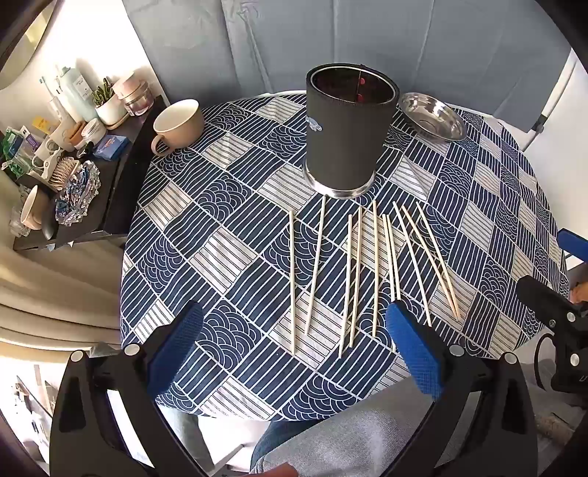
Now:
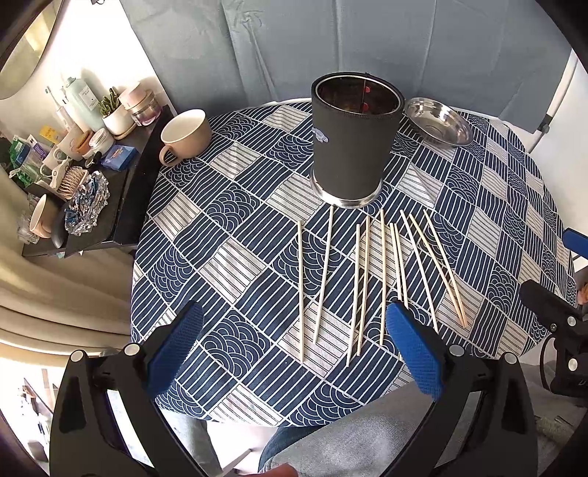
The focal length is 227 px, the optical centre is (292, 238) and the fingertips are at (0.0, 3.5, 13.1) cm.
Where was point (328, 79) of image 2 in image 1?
[323, 70]
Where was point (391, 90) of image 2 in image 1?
[386, 82]
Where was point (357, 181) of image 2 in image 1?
[350, 170]
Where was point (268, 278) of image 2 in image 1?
[259, 267]
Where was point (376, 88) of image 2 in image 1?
[371, 81]
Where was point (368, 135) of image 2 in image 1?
[362, 123]
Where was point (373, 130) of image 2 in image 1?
[368, 119]
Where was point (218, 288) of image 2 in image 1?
[209, 278]
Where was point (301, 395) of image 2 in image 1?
[293, 387]
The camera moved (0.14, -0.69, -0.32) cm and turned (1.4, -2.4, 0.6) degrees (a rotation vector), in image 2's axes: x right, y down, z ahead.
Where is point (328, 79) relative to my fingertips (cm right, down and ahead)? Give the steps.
In image 1: (323, 70)
Lens distortion: too large to triangulate
Estimated depth ≈ 22.5 cm
Right of the camera ≈ 4.3 cm
Down from the camera ≈ -19.5 cm
Offset = (right, down, depth) - fingertips = (4.3, -19.5, 22.5) - (0.0, 3.5, 13.1) = (4.3, -23.0, 9.4) cm
Between the fingers? no
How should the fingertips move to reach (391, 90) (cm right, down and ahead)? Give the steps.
In image 1: (386, 82)
Lens distortion: too large to triangulate
Estimated depth ≈ 21.0 cm
Right of the camera ≈ 11.9 cm
Down from the camera ≈ -17.8 cm
Offset = (right, down, depth) - fingertips = (11.9, -17.8, 21.0) - (0.0, 3.5, 13.1) = (11.9, -21.3, 7.9) cm
Between the fingers? no
